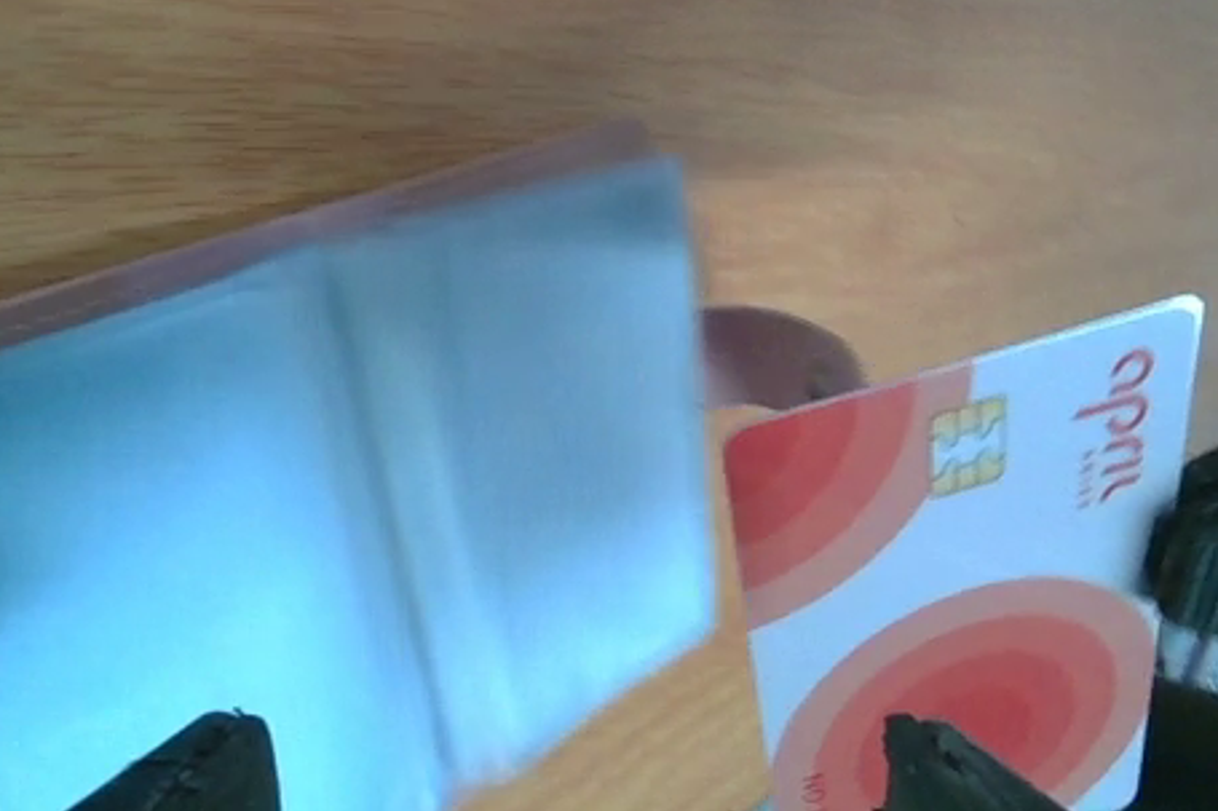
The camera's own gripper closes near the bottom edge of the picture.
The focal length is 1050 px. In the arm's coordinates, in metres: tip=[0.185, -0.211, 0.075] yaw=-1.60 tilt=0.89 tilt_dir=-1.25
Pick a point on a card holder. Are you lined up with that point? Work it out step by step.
Card holder: pixel (346, 469)
Going straight down, the gripper lands at: (236, 614)
Gap right in the image ≈ 0.019 m
Gap up in the image ≈ 0.016 m
Image right, in the arm's axes = (cos(yaw), sin(yaw)) = (cos(-1.60), sin(-1.60)) = (-0.029, -1.000)
Image up, in the arm's axes = (-sin(yaw), cos(yaw)) = (1.000, -0.029)
Move = gap right × image right + gap up × image up = 0.019 × (-0.029, -1.000) + 0.016 × (1.000, -0.029) = (0.015, -0.019) m
New position = tip + move = (0.185, -0.211) + (0.015, -0.019) = (0.200, -0.230) m
Distance to move = √(0.015² + (-0.019)²) = 0.024 m
Lined up (within 0.02 m)? 0.024 ≥ 0.02, so no
